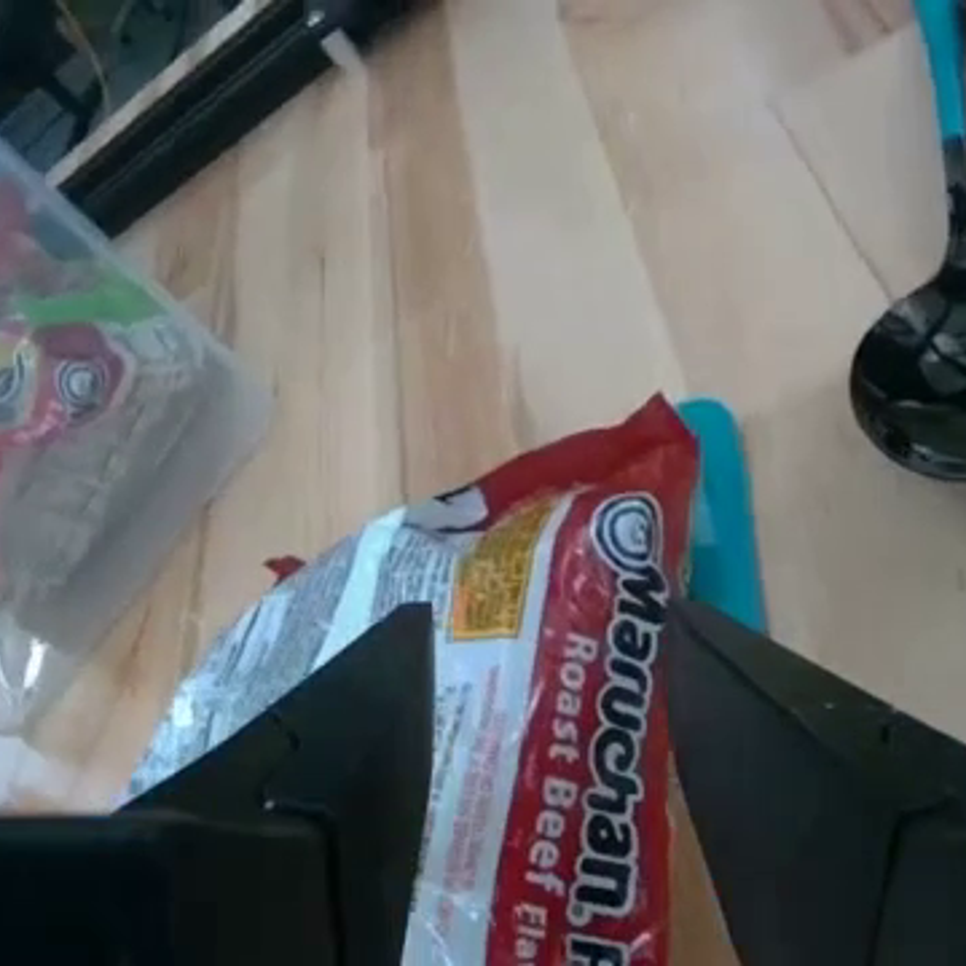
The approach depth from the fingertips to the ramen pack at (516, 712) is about 1.6 centimeters.
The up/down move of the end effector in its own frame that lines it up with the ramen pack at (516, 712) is 2.1 centimeters down.
